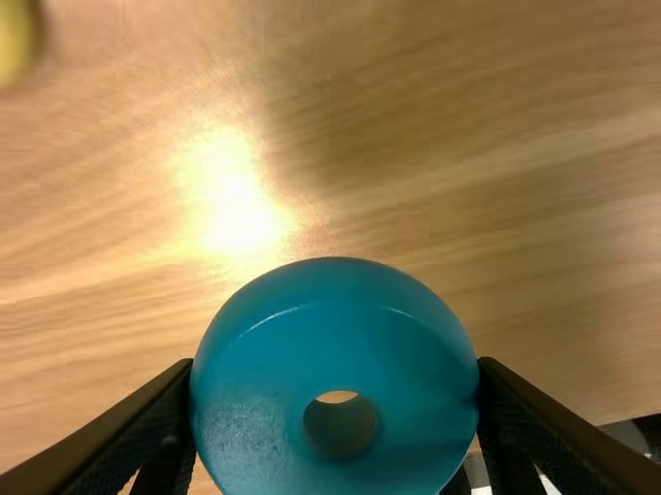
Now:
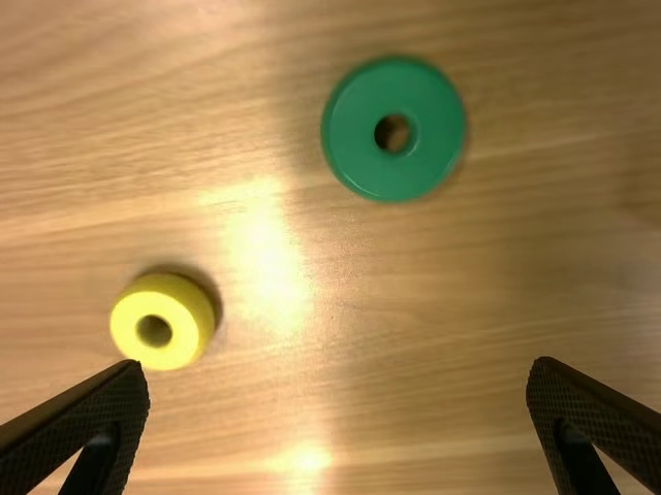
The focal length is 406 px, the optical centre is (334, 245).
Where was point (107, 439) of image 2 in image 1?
on the gripper
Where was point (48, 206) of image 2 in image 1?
out of view
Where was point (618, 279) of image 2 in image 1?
out of view
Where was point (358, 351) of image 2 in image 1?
[248, 47]
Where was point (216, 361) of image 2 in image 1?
[57, 96]
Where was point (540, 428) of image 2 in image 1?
on the gripper
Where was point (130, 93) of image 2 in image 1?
out of view
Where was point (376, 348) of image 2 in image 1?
[271, 38]
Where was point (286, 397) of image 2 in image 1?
[167, 142]
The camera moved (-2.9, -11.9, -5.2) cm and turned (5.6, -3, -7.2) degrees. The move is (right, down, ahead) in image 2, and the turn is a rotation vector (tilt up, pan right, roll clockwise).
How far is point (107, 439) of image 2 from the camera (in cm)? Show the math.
In image 1: it moves with the camera, so can't triangulate
Depth by eye ≈ 6.7 cm
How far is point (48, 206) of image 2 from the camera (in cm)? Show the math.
In image 1: out of view, so can't triangulate
Depth by eye ≈ 19.5 cm
